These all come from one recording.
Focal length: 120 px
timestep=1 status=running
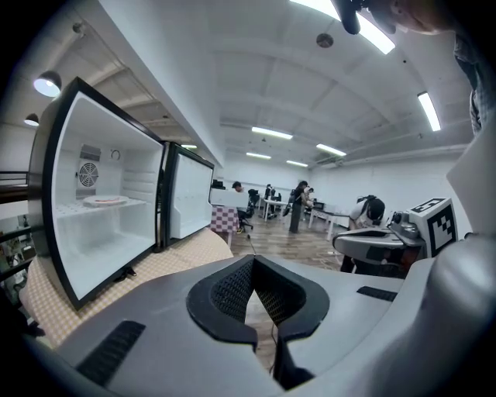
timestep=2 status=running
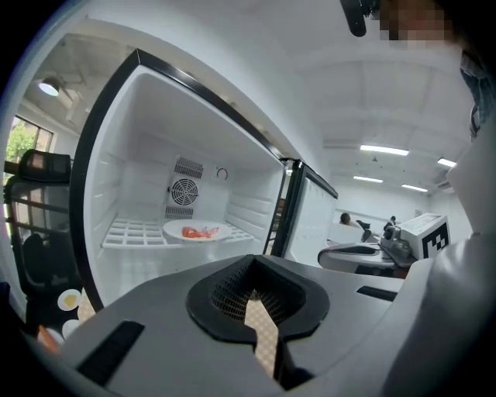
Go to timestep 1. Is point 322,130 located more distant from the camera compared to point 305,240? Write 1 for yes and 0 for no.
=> 1
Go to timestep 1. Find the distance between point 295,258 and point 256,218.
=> about 2.18 m
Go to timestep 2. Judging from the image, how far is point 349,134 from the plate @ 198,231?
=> about 4.01 m
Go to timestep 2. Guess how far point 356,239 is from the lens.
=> about 1.14 m
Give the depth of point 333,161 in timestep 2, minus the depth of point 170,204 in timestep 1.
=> 3.46 m
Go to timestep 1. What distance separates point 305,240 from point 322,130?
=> about 3.53 m
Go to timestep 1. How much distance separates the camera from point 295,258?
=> about 1.88 m
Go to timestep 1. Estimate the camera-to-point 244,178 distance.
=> about 5.20 m
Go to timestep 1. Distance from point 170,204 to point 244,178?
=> about 4.84 m
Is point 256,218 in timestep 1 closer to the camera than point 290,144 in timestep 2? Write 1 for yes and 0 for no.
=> 0
